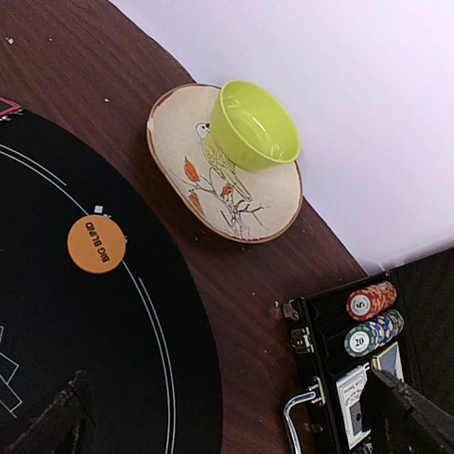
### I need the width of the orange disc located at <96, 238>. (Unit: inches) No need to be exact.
roughly 2 in

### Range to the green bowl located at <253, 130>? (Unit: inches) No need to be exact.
roughly 15 in

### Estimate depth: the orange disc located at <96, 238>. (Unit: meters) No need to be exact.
roughly 0.24 m

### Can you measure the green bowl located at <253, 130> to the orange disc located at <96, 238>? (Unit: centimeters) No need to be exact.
roughly 23 cm

